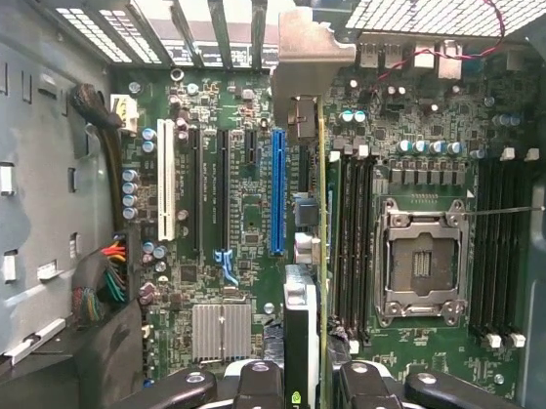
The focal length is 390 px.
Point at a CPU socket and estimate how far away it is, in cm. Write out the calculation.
Position in the image: (420, 250)
Edges: (420, 316), (421, 211)
Span in the image = √((421 - 420)² + (316 - 211)²) = 105 px
Actual span ≈ 8.4 cm
Distance = focal length × actual span / span in the image = 390 × 8.4 / 105 = 31.2 cm
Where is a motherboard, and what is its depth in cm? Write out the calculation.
Position in the image: (427, 151)
Edges: (125, 209), (526, 228)
Span in the image = √((526 - 125)² + (228 - 209)²) = 401 px
Actual span ≈ 31.4 cm
Distance = focal length × actual span / span in the image = 390 × 31.4 / 401 = 30.5 cm
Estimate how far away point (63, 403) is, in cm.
17.2
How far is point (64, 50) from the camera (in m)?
0.211
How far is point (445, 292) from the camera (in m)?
0.307
